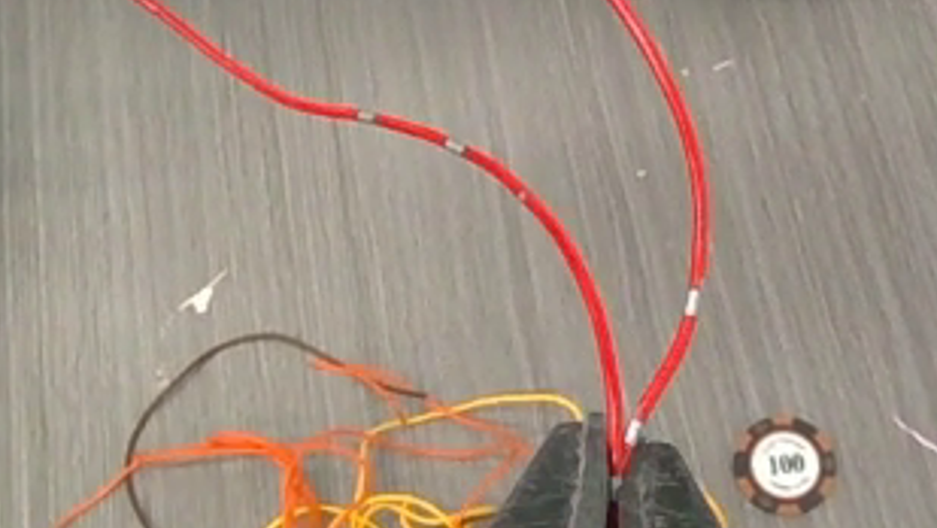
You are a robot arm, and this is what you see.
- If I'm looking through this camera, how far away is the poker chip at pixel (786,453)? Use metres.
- 0.518 m.
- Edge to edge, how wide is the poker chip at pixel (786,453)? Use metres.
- 0.040 m.
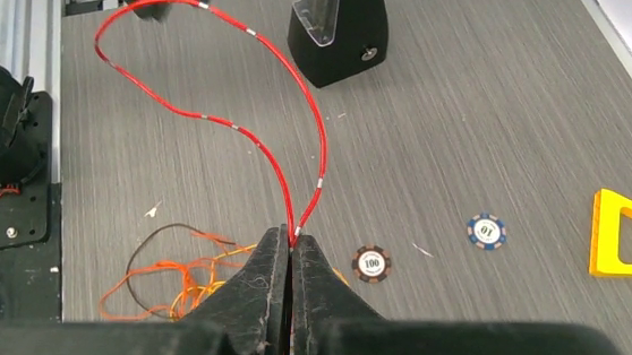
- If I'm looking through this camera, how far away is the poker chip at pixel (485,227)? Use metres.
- 0.523 m.
